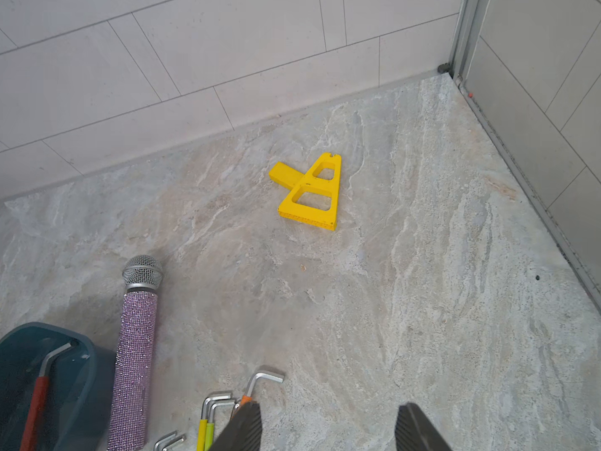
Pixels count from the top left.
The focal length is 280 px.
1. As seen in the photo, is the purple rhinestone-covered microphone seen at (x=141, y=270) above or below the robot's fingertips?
above
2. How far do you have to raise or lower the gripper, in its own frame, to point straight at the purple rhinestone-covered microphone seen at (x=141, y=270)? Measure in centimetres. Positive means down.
12.5
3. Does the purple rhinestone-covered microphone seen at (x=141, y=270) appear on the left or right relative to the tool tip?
left
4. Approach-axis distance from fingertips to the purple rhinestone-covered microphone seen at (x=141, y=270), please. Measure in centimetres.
30.1
